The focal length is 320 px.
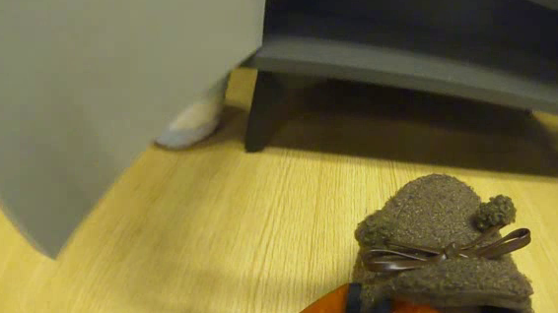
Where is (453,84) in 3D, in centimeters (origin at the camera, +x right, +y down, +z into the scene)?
(15.8, -7.7, 25.1)

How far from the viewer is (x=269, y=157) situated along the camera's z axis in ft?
1.148

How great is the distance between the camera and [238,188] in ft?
1.019

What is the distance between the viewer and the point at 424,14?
456 mm

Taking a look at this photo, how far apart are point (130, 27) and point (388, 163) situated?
11.77 inches

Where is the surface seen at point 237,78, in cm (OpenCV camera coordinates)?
(-7.6, -14.9, 52.3)

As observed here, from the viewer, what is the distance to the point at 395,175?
1.044 feet

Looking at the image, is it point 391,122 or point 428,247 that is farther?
point 391,122

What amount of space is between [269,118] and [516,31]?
19.08 inches

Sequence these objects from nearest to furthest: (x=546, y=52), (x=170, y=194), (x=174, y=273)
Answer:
(x=174, y=273)
(x=170, y=194)
(x=546, y=52)

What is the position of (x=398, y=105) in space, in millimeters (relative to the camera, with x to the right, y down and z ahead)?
(179, -88, 447)

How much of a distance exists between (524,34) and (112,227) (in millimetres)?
704

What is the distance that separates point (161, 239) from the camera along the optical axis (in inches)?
10.16

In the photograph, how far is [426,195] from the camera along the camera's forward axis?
0.151 meters

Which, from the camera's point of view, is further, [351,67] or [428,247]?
[351,67]

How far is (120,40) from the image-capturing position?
0.365 ft

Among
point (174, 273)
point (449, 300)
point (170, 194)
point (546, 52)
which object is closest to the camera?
point (449, 300)

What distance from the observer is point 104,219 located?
275 mm

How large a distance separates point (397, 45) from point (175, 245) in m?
0.338

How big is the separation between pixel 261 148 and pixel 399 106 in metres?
0.230

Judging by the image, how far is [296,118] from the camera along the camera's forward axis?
418 millimetres

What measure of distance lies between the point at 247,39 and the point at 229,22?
0.045 meters
